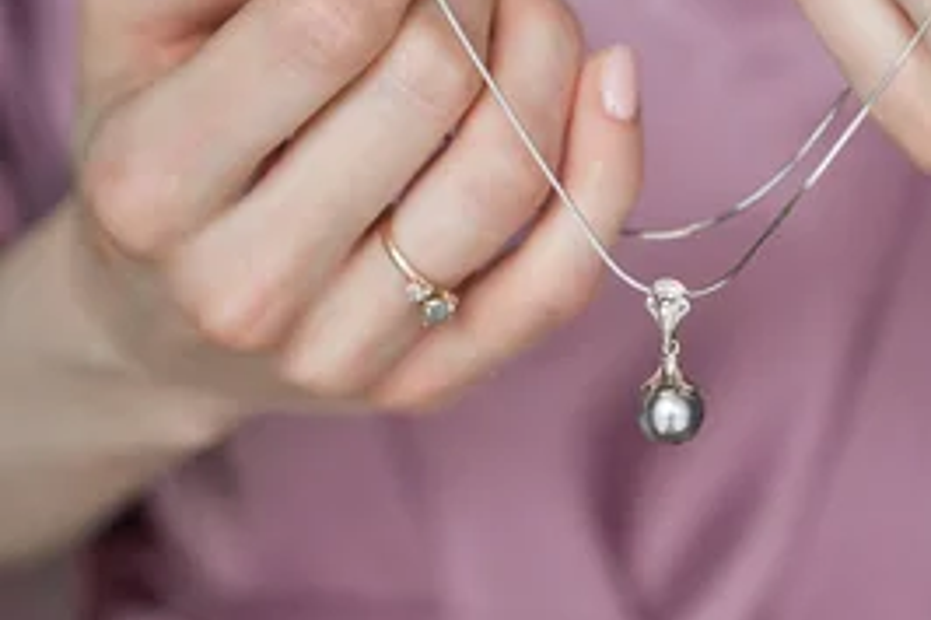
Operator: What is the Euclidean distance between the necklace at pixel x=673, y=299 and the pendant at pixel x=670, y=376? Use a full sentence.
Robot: The real-world distance between the necklace at pixel x=673, y=299 and the pendant at pixel x=670, y=376 is approximately 1.8 centimeters.
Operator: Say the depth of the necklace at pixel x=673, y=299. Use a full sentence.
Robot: The distance between the lens and the necklace at pixel x=673, y=299 is 57.0 centimeters.
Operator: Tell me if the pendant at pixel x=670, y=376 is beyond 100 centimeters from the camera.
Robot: No.
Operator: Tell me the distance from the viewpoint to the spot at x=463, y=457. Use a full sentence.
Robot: The spot at x=463, y=457 has a depth from the camera of 66.5 centimeters.
